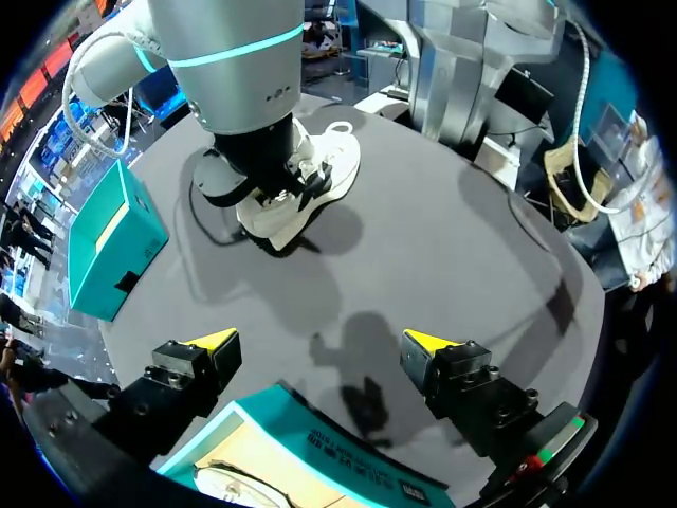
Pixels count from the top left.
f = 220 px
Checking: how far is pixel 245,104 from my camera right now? 11.9 cm
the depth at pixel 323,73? 233.7 cm
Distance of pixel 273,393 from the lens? 25.2 cm
